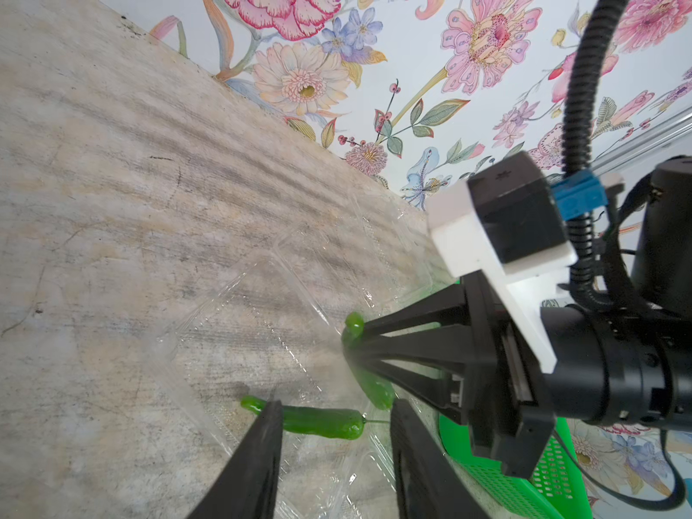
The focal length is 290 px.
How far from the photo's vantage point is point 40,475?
15.7 centimetres

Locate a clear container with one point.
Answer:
[241,314]

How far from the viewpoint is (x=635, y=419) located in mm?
139

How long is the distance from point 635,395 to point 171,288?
30.2cm

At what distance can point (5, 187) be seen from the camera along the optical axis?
0.193 meters

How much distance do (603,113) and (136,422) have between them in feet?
2.759

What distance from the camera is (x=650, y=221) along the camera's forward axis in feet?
0.450

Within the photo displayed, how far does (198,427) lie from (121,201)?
185 mm

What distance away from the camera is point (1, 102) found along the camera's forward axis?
21.0cm

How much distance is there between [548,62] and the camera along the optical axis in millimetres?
466

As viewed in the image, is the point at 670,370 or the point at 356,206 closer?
the point at 670,370

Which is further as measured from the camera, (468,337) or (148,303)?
(148,303)

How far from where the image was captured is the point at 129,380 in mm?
200

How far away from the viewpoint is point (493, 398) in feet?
0.463

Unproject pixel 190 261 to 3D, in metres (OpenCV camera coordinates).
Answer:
(-0.144, 0.001, 0.266)

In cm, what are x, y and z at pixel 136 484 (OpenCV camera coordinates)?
(-13.2, 13.3, 18.3)

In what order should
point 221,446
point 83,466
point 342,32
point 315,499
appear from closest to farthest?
1. point 83,466
2. point 221,446
3. point 315,499
4. point 342,32

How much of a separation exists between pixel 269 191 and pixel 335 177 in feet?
0.558
